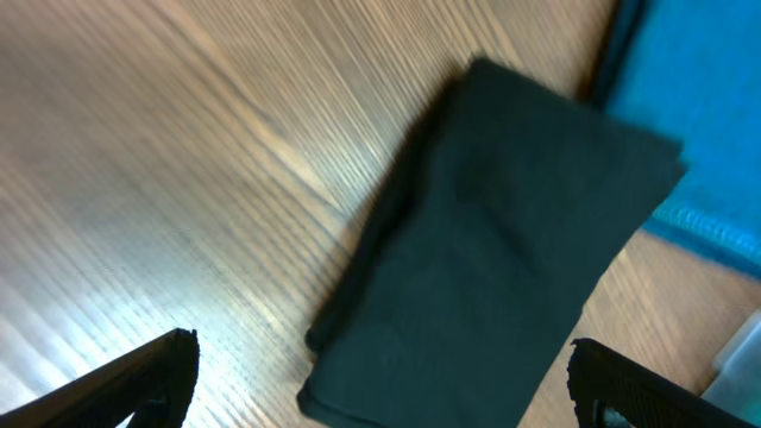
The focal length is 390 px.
quick check: the black cloth at (527,184) left or right of the tool tip
(a) left
(b) right
Answer: b
by how far is the sparkly blue cloth at (678,85) above or below the gripper axis in the wrist cam image
(a) up: 39 mm
(b) down: 39 mm
Answer: a
Would moving the gripper 97 mm in its pointing direction leave it still before the sparkly blue cloth at (678,85)?
(a) Yes
(b) No
Answer: a
how much left or right till im lined up with the sparkly blue cloth at (678,85)
(a) left: 193 mm
(b) right: 193 mm
Answer: b
